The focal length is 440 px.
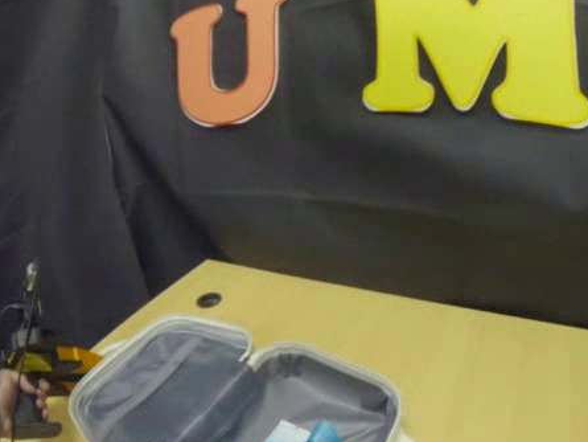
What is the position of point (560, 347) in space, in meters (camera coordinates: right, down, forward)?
(0.419, 0.206, 0.560)

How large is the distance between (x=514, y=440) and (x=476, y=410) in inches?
2.83

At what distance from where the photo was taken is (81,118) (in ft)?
2.634

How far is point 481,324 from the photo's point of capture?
648mm

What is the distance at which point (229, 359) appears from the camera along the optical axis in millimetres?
522

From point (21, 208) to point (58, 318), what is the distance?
32.3cm

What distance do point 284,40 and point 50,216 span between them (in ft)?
2.058

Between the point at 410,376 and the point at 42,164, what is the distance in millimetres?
863

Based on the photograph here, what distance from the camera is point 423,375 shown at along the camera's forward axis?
0.558 metres

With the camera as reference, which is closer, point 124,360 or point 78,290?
point 124,360

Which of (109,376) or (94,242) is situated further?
(94,242)

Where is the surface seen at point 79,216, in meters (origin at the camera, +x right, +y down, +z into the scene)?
(-0.465, -0.036, 0.868)

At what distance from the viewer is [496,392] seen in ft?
1.637

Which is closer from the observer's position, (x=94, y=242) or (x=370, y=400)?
(x=370, y=400)

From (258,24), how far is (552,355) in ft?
2.694

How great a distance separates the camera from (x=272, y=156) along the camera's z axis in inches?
32.45

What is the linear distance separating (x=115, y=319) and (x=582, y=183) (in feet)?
3.311

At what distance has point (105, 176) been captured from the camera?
0.843 meters

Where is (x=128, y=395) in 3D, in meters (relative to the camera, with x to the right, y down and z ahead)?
(-0.218, 0.233, 0.480)

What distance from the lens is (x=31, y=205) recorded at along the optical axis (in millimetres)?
854

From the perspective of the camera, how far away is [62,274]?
2.988 feet
